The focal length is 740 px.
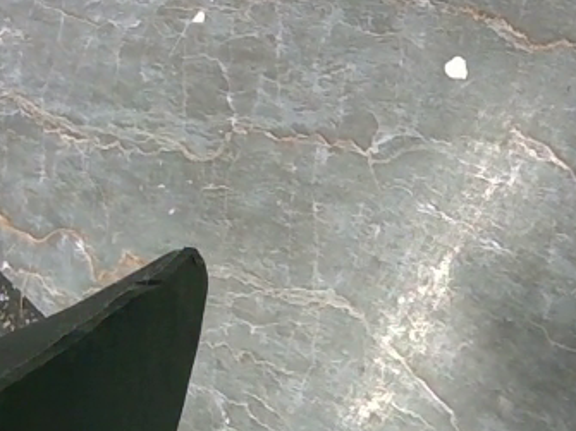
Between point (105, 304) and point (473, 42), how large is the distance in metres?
0.131

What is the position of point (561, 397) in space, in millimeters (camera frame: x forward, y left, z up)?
(184, -70, -47)

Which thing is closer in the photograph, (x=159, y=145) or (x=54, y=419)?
(x=54, y=419)

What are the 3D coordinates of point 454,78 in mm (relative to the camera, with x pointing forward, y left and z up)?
(204, -47, 39)

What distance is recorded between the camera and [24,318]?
0.991 feet

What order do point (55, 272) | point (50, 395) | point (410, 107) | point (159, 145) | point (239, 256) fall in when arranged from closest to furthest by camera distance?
point (50, 395) → point (410, 107) → point (239, 256) → point (159, 145) → point (55, 272)

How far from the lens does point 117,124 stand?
0.279 meters

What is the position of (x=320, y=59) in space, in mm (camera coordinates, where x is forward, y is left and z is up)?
(231, -11, 49)

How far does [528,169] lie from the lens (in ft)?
0.627

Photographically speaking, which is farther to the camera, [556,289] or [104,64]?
[104,64]

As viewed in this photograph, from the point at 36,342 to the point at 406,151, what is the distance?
13.1cm

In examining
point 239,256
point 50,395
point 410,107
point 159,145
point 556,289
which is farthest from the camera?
point 159,145

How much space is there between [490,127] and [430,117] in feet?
0.061

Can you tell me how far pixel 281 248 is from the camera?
0.235 m

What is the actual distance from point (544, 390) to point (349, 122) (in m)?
0.095

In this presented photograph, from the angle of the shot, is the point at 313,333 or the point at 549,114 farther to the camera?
the point at 313,333

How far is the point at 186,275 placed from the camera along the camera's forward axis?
0.146 metres

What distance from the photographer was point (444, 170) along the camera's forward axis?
0.205 meters

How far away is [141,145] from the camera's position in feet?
0.891

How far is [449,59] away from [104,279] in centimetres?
14.6

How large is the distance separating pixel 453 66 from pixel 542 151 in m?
0.037

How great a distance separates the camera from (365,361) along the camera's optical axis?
217 mm

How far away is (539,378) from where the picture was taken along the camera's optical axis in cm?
18.7
